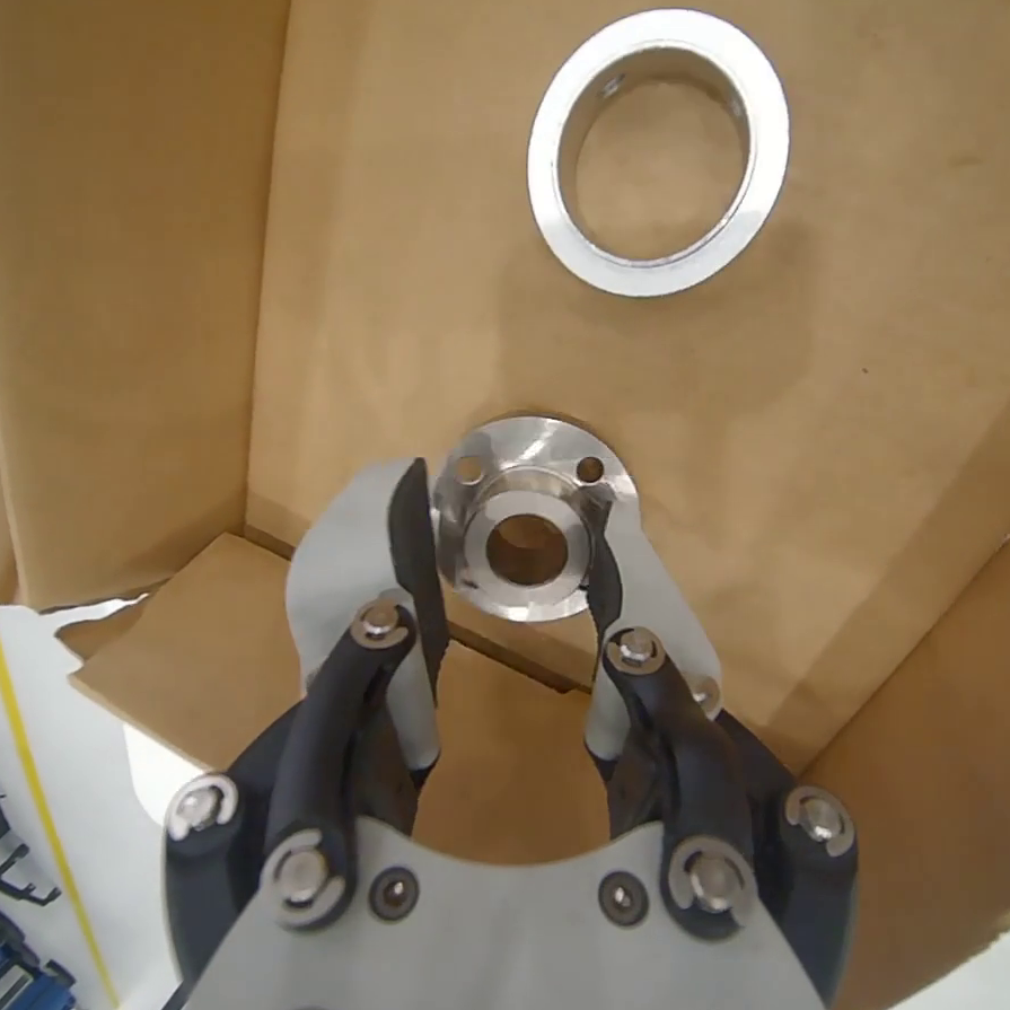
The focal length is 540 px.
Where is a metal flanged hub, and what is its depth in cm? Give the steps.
Pixel: (512, 542)
Edge pixels: (480, 607), (568, 423)
Size in the image = √((568 - 480)² + (607 - 423)²) = 204 px
Actual size ≈ 4.9 cm
Distance = focal length × actual size / size in the image = 540 × 4.9 / 204 = 13.0 cm
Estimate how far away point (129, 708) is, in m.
0.144
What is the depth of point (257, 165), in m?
0.136
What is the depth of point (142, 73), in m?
0.109
